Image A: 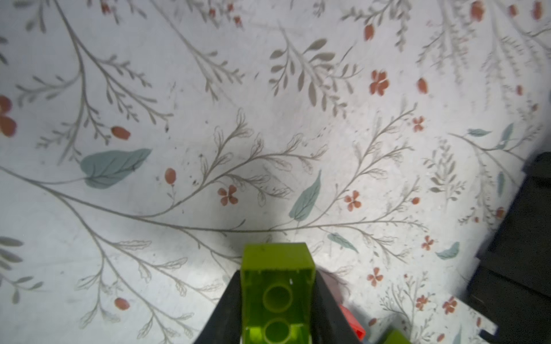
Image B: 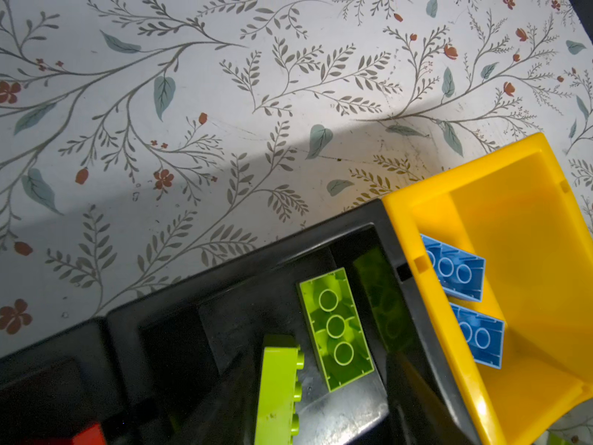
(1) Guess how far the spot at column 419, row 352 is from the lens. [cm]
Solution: 10.9 cm.
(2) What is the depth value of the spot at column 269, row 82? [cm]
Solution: 20.4 cm.
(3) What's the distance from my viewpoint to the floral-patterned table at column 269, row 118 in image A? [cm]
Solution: 11.7 cm.
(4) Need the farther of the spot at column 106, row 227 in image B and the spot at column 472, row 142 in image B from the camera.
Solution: The spot at column 472, row 142 in image B.
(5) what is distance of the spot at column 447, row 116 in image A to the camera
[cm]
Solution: 15.3 cm.
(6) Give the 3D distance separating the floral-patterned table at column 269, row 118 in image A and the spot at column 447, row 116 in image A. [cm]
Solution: 14.5 cm.
